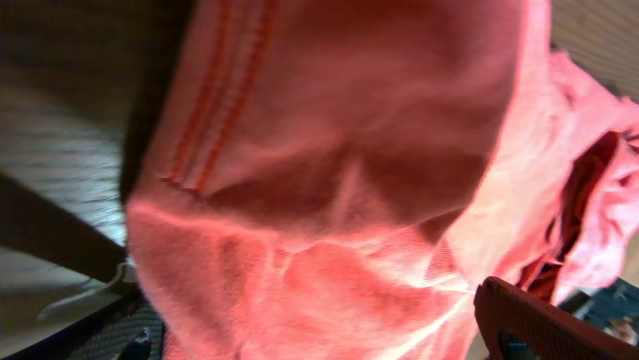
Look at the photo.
(1) left/right distance from the fingertips to the red cloth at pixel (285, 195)
Answer in centimeters.
Solution: 0.8 cm left
(2) Using the camera on the wrist, should the hand be nudged up or down to point right at the red cloth?
A: up B: down
Solution: A
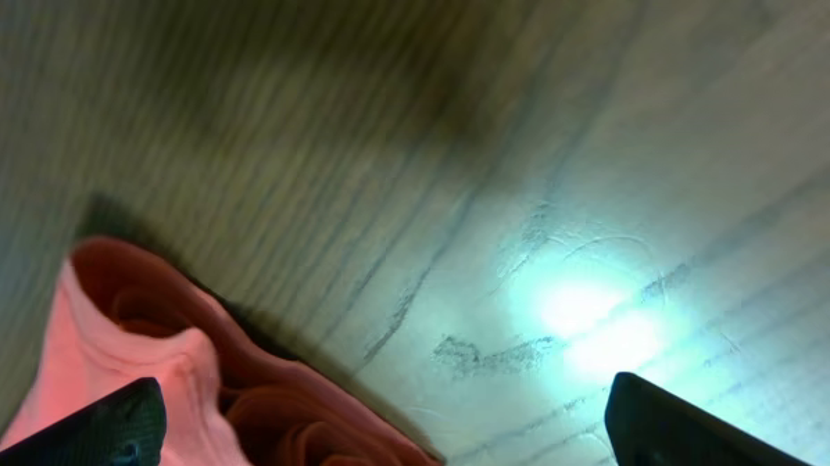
(3) left/right distance from the fingertips to the red cloth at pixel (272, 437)
A: 4.0 cm left B: 4.0 cm right
Solution: A
(4) Using the camera on the wrist, should the hand be nudged up or down to point right at the red cloth?
A: down B: up
Solution: A
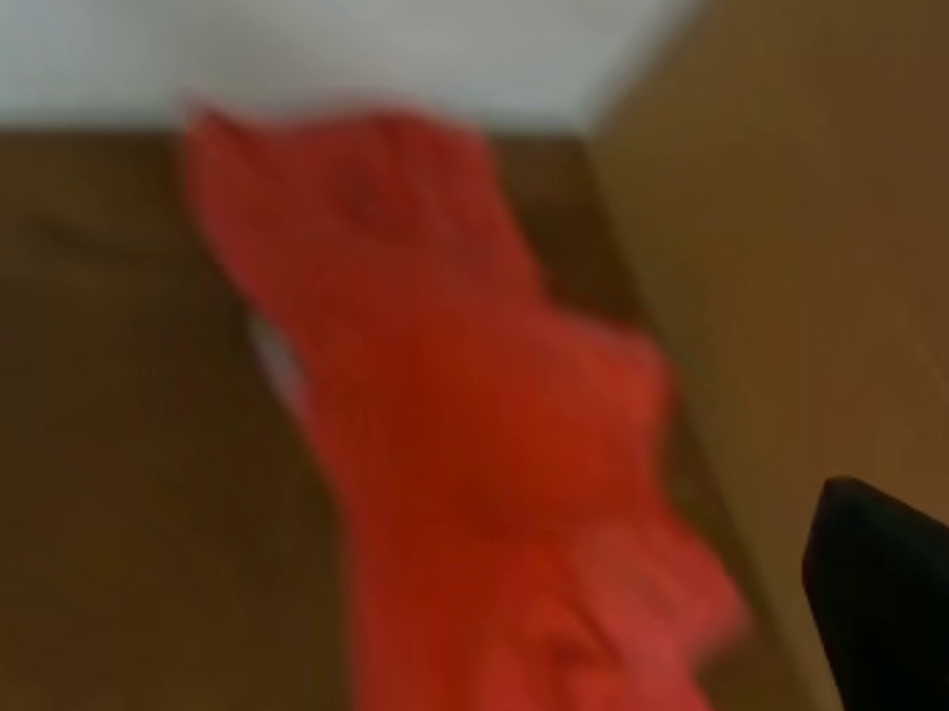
(5) left/right distance from the fingertips to the red cloth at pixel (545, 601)
A: 9.9 cm right B: 9.9 cm left
Solution: A
(6) Using the camera on the wrist, should the hand be nudged up or down to point right at the red cloth?
A: down B: up
Solution: A
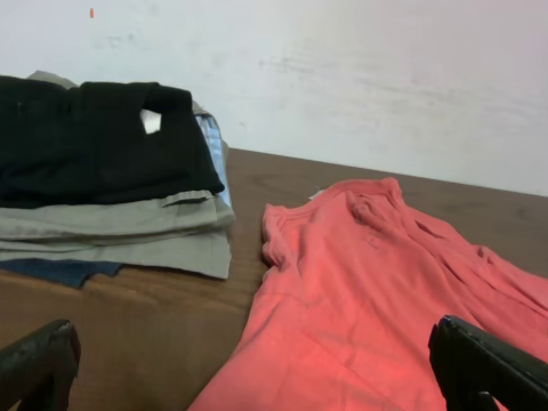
(7) left/right distance from the fingertips to the red cloth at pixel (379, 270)
A: 13.3 cm left B: 13.3 cm right
Solution: B
